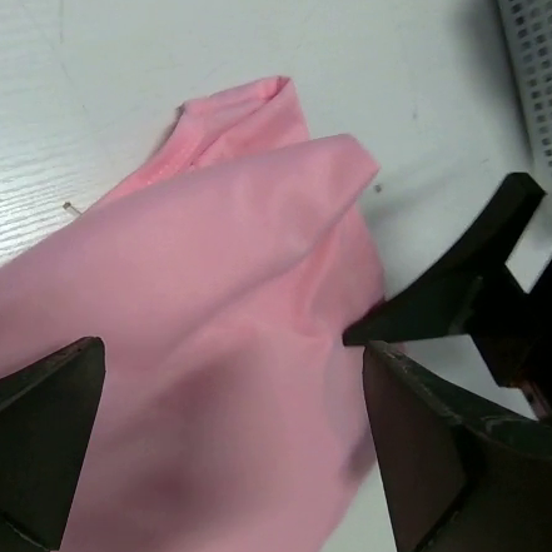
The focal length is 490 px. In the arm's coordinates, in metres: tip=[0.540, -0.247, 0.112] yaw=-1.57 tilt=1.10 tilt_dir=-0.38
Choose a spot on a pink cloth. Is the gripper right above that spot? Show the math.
Pink cloth: pixel (220, 277)
Going straight down, the gripper lands at: (132, 346)
Error right in the picture: about 0.038 m
Error up in the picture: about 0.032 m
Picture right, in the arm's axes = (cos(yaw), sin(yaw)) = (cos(-1.57), sin(-1.57)) = (0.001, -1.000)
Picture up, in the arm's axes = (-sin(yaw), cos(yaw)) = (1.000, 0.001)
Move = error right * picture right + error up * picture up = 0.038 * (0.001, -1.000) + 0.032 * (1.000, 0.001) = (0.032, -0.038) m
New position = tip + move = (0.540, -0.247) + (0.032, -0.038) = (0.572, -0.285) m
Distance to move = sqrt(0.032^2 + (-0.038)^2) = 0.050 m
Lined up (within 0.02 m)? 0.050 >= 0.02, so no
